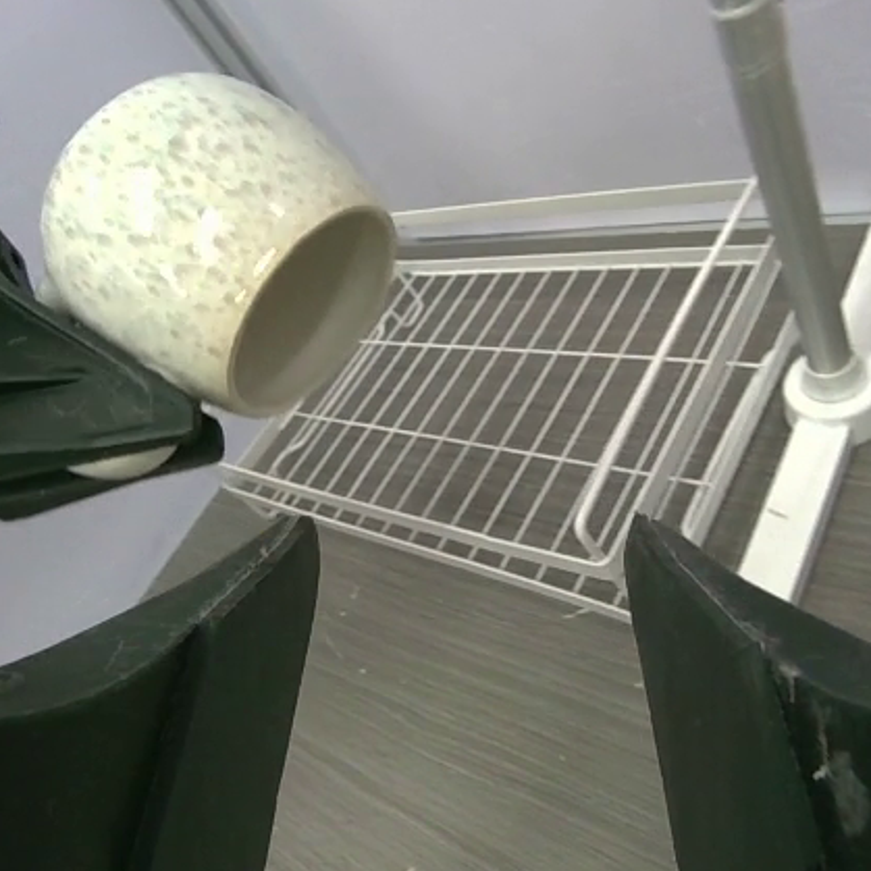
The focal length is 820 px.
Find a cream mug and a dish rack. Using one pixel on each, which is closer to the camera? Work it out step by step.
Cream mug: at (217, 242), depth ≈ 21.4 cm
Dish rack: at (531, 400), depth ≈ 62.3 cm
Comparison: 21.4 < 62.3
Answer: cream mug
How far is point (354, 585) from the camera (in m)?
0.601
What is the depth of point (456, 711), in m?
0.489
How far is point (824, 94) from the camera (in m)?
0.530
